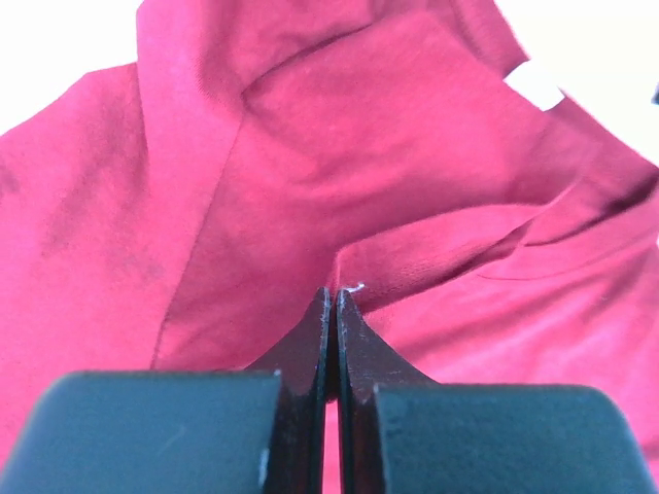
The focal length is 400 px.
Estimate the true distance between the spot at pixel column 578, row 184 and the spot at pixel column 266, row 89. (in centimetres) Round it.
17 centimetres.
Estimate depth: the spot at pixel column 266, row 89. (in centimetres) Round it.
17 centimetres.
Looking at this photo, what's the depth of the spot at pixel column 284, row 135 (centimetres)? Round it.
17 centimetres.
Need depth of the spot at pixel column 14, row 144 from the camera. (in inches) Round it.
6 inches.
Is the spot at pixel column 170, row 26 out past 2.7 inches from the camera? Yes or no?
Yes.
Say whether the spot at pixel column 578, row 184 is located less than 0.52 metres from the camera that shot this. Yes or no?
Yes.
